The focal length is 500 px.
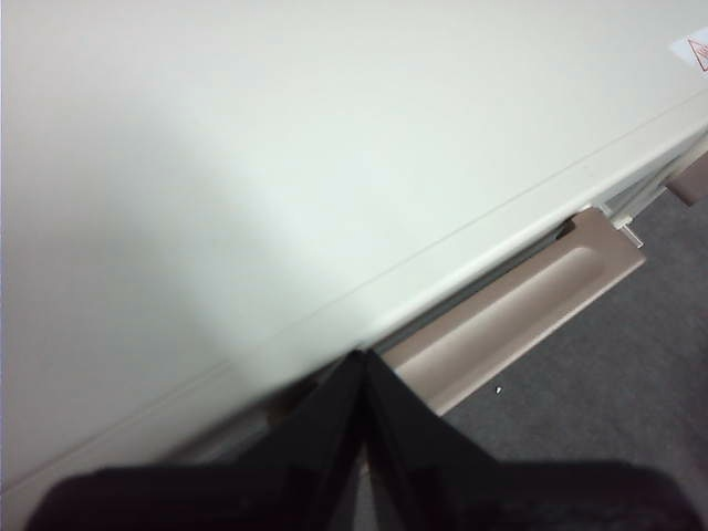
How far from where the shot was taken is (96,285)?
129 mm

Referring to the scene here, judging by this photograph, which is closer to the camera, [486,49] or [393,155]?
[393,155]

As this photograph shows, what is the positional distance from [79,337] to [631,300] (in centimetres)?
39.2

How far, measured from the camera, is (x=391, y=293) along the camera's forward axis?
13.6cm

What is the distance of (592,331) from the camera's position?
1.240 ft

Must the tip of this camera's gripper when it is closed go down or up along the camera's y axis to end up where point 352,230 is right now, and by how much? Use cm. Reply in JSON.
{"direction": "up", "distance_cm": 4.0}

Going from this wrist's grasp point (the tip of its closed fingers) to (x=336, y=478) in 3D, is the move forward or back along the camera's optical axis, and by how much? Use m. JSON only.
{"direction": "back", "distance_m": 0.036}

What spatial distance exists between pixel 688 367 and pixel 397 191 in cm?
33.8

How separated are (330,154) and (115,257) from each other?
0.068 meters

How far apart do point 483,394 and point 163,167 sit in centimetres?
26.7

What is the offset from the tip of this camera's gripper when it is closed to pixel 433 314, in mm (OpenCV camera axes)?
(21, -14, 36)

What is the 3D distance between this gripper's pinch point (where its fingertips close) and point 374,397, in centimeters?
2.1

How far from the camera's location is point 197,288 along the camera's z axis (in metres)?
0.131

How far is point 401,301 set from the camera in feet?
0.446

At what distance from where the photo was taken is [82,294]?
0.127 meters

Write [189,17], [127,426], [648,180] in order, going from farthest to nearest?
[648,180], [189,17], [127,426]

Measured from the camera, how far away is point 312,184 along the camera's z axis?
15.0 cm

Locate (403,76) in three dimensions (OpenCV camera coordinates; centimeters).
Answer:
(1.4, -6.5, 17.2)

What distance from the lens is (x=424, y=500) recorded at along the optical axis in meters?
0.063

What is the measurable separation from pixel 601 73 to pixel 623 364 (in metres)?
0.255

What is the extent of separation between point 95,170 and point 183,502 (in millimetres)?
120

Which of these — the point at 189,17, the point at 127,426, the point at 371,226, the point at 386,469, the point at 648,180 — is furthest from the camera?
the point at 648,180

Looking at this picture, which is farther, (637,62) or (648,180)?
(648,180)

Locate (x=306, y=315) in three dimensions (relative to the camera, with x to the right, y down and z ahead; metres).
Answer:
(-0.014, 0.013, 0.131)

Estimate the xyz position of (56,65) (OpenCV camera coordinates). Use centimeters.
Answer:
(-9.6, -6.3, 15.9)

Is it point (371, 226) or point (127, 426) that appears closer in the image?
point (127, 426)

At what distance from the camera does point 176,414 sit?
4.59 inches
